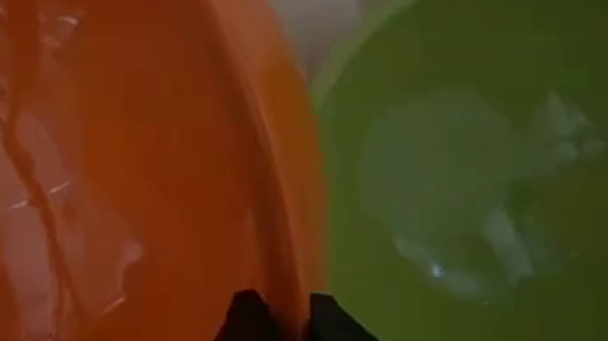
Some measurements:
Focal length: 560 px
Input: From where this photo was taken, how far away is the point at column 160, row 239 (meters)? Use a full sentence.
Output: Looking through the camera, the point at column 160, row 239 is about 0.156 meters away.
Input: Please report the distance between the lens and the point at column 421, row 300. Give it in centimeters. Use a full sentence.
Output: The point at column 421, row 300 appears at a camera distance of 31.5 centimeters.
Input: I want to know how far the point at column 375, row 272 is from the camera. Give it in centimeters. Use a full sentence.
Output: Relative to the camera, the point at column 375, row 272 sits at a depth of 31.0 centimeters.
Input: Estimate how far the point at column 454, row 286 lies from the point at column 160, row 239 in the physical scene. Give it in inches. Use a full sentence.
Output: The straight-line distance between the point at column 160, row 239 and the point at column 454, row 286 is 8.4 inches.
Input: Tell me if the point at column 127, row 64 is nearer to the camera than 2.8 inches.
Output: No
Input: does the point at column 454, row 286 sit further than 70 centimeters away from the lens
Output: No
